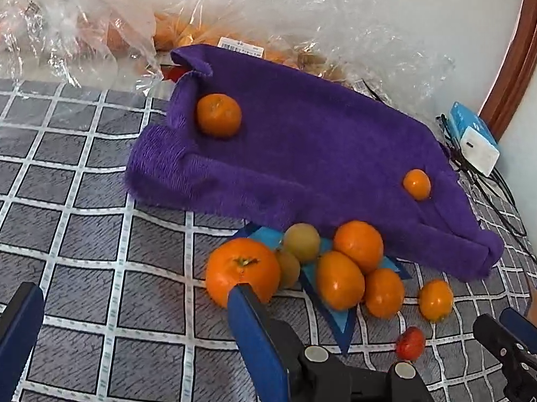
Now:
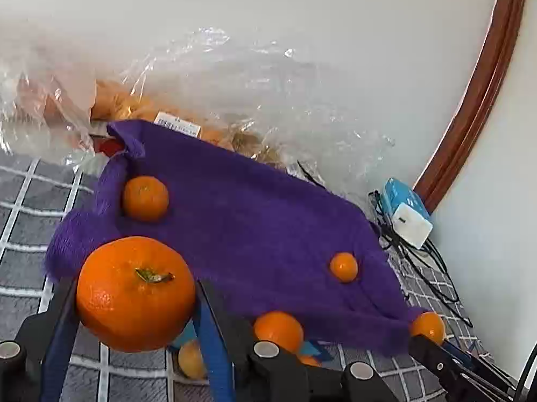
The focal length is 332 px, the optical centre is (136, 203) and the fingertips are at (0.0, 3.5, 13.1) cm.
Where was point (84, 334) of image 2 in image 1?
[168, 247]
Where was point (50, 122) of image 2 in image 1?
[115, 53]
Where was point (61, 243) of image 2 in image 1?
[140, 159]
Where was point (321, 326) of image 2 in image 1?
[399, 242]
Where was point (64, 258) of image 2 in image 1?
[145, 173]
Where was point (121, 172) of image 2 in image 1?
[192, 90]
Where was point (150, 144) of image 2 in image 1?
[216, 65]
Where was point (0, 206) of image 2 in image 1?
[75, 135]
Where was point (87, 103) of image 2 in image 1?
[148, 31]
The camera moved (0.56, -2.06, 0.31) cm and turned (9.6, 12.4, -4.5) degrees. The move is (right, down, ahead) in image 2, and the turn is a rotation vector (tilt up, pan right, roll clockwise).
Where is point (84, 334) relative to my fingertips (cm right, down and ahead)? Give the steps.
Same point in image 1: (168, 247)
Lens distortion: too large to triangulate
Depth by eye ≈ 19.2 cm
Right of the camera ≈ -3.2 cm
Down from the camera ≈ 8.1 cm
From the fingertips = (right, down, depth) - fingertips = (-3.2, 8.1, 19.2) - (0.0, 3.5, 13.1) = (-3.2, 4.6, 6.1) cm
Is that point where the fingertips would close? no
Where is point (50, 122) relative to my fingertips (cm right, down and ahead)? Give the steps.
Same point in image 1: (115, 53)
Lens distortion: too large to triangulate
Depth by eye ≈ 30.2 cm
Right of the camera ≈ -8.1 cm
Down from the camera ≈ -7.7 cm
From the fingertips = (right, down, depth) - fingertips = (-8.1, -7.7, 30.2) - (0.0, 3.5, 13.1) = (-8.1, -11.2, 17.1) cm
Is that point where the fingertips would close? no
